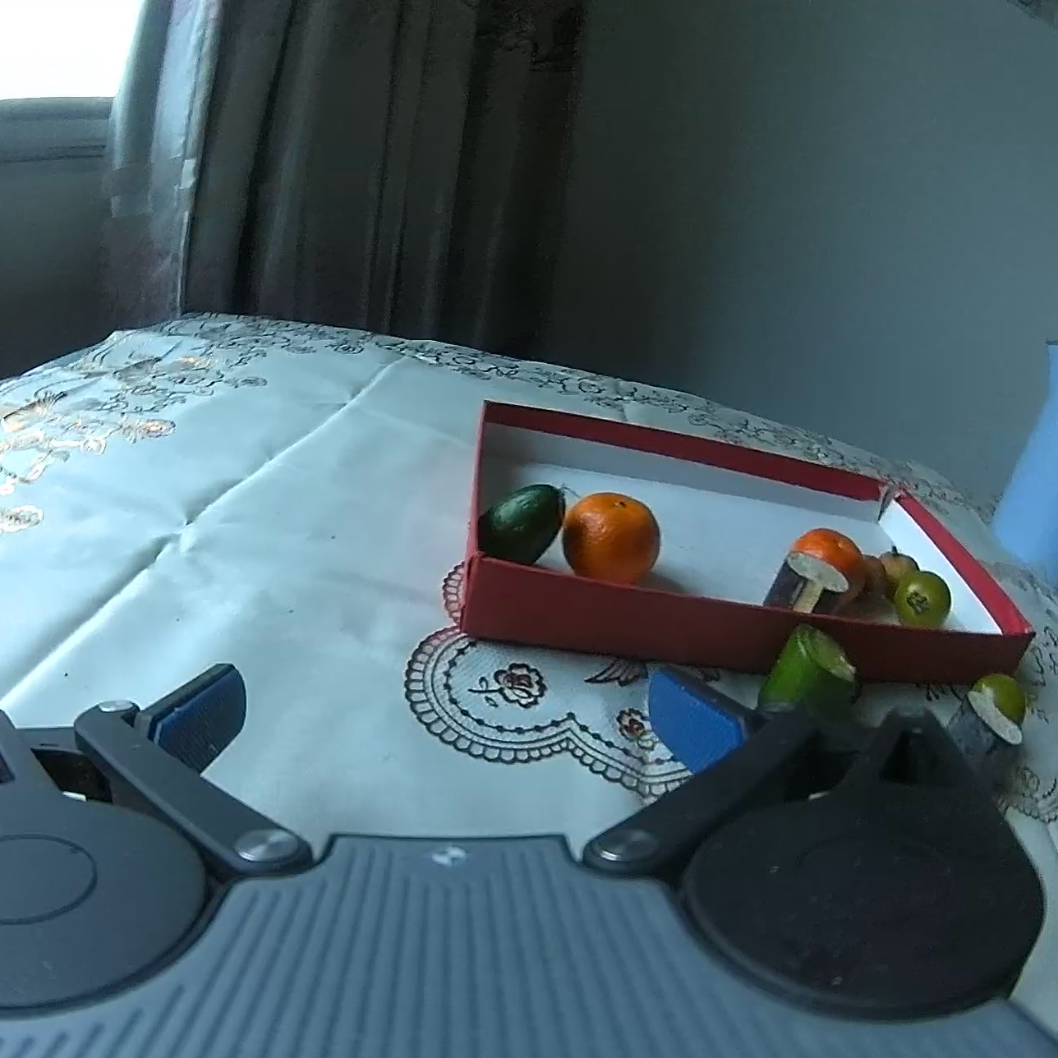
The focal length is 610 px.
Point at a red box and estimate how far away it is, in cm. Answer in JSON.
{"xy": [732, 506], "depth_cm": 36.3}
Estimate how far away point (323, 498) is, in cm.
30.1
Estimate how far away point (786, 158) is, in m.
0.87
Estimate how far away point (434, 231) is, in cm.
91.2
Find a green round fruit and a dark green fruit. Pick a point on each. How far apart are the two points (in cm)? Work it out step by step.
Green round fruit: at (923, 598), depth ≈ 24.6 cm
Dark green fruit: at (522, 524), depth ≈ 24.5 cm
Difference across the image ≈ 22.1 cm
Depth difference = 24.6 − 24.5 = 0.1 cm
Total distance = √(difference across the image² + depth difference²) = √(22.1² + 0.1²) = 22.1 cm
